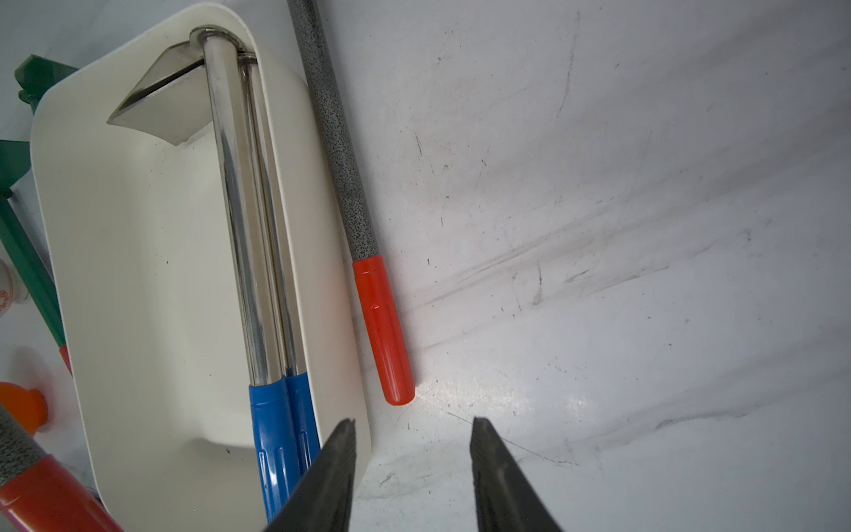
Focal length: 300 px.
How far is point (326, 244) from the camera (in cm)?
22.3
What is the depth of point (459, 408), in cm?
24.1
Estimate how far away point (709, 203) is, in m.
0.183
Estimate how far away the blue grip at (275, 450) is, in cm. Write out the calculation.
Physical size ≈ 2.7 cm
Edges: (257, 453), (296, 447)
Size in the image = √((296 − 257)² + (453 − 447)²) = 39 px
Depth = focal length × physical size ÷ size in the image = 300 × 2.7 ÷ 39 = 20.8 cm
